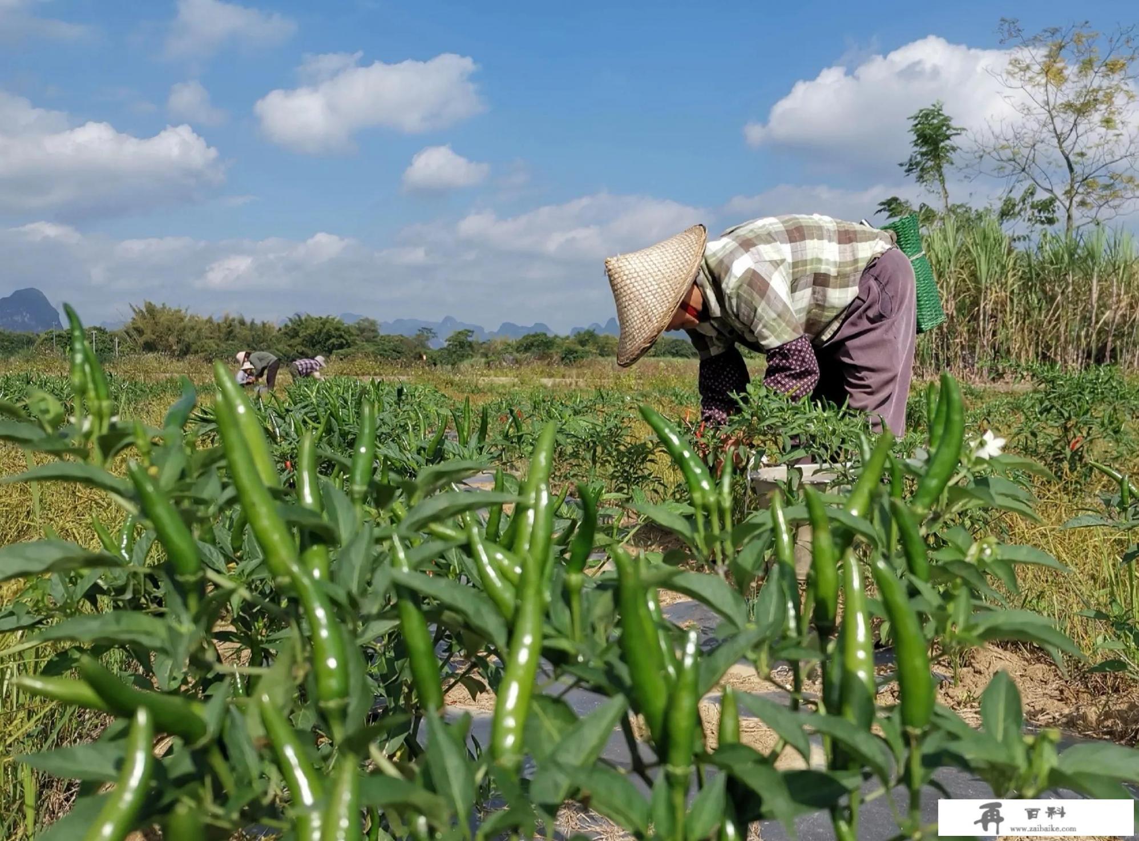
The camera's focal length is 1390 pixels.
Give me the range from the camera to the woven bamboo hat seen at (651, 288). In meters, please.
About 3.360m.
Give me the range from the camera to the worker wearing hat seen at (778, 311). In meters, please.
About 3.325m.
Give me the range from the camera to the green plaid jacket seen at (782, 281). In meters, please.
About 3.392m.
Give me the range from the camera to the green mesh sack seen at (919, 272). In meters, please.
About 3.957m.
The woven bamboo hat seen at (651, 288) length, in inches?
About 15.1in.
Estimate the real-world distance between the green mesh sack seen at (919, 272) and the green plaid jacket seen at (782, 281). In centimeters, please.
About 74.5cm.
